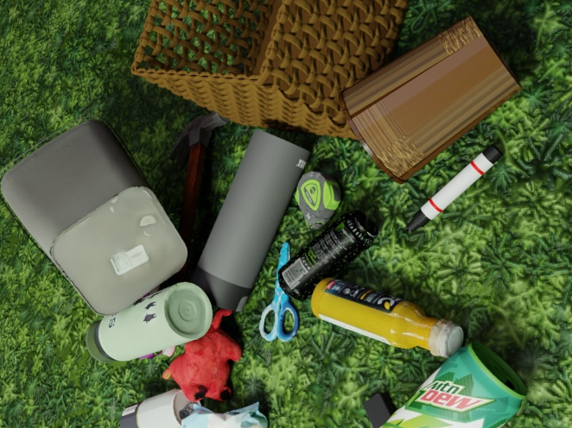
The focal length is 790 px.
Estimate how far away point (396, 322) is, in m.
0.888
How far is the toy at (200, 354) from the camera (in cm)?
108.8
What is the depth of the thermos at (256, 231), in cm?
107.7
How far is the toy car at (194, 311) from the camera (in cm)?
113.7
